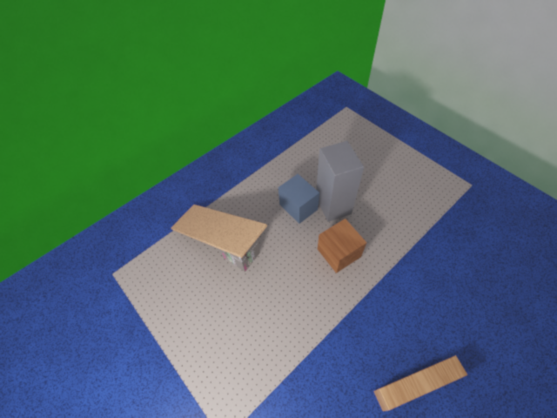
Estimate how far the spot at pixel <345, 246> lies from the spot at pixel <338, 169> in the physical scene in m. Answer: 0.129 meters.
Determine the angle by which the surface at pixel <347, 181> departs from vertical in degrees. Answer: 0°.
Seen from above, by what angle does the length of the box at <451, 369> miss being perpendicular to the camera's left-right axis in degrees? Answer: 74°.
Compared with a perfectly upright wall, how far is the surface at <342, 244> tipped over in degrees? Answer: 90°.
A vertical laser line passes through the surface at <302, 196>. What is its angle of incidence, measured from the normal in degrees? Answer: 0°.
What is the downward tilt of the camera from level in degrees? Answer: 57°.
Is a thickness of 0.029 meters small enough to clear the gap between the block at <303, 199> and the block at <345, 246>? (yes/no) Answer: Yes.
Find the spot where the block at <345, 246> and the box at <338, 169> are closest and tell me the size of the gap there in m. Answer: 0.033 meters.
